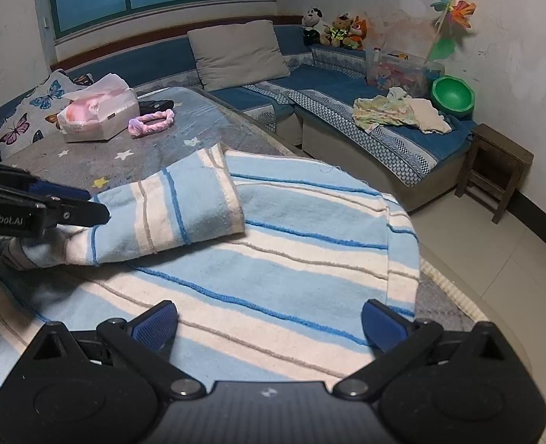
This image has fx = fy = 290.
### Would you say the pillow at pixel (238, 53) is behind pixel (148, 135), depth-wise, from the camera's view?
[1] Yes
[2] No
[1]

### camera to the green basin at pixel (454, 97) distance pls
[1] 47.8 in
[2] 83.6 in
[1]

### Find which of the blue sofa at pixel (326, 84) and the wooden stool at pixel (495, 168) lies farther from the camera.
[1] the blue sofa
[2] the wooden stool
[1]

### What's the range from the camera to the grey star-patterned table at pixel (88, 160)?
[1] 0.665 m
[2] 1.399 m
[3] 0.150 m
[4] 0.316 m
[4]

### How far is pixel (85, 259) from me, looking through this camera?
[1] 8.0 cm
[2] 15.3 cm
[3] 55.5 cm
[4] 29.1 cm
[2]

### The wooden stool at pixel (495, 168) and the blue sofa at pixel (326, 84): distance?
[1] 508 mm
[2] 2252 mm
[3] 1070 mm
[3]

